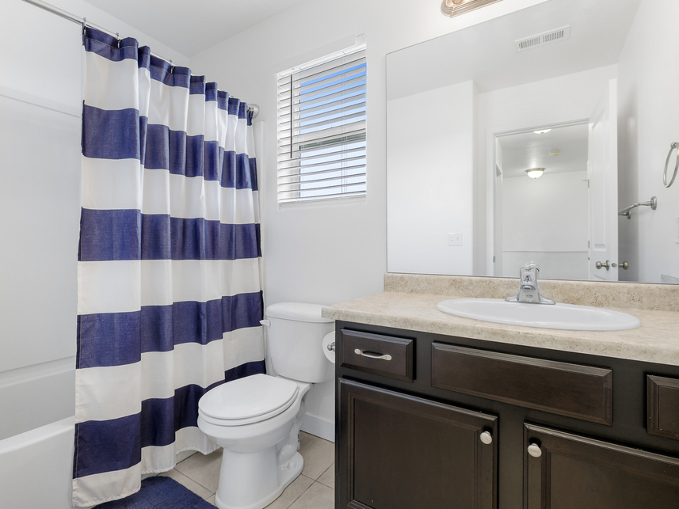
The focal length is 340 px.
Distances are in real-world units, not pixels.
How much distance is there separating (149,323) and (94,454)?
21.7 inches

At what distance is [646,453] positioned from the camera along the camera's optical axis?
0.80m

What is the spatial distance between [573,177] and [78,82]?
263 centimetres

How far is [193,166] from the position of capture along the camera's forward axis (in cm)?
179

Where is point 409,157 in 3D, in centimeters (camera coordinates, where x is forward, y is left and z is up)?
(171, -34, 48)

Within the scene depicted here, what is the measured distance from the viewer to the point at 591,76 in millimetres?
1363

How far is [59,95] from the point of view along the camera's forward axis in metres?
1.85

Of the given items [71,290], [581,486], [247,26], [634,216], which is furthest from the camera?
[247,26]

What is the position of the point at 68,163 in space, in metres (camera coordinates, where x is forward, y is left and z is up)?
(1.85, 1.54, 0.52)

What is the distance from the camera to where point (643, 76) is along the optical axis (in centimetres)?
127

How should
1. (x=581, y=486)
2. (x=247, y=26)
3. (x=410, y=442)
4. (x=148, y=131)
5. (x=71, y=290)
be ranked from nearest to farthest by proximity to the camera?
1. (x=581, y=486)
2. (x=410, y=442)
3. (x=148, y=131)
4. (x=71, y=290)
5. (x=247, y=26)

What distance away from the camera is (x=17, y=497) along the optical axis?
1173 mm

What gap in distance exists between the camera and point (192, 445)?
1.75 meters

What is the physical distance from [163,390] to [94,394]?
0.31m

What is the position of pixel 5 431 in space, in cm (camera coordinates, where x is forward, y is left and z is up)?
(161, 166, -88)

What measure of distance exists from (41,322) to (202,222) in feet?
3.34

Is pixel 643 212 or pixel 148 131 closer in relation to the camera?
pixel 643 212

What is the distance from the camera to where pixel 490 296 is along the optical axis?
4.91 feet

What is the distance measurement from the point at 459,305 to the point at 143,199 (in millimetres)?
1469

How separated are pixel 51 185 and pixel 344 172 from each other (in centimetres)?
162

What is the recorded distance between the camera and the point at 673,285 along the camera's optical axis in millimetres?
1218

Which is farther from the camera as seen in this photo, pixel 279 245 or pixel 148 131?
pixel 279 245

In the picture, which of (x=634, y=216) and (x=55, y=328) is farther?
(x=55, y=328)
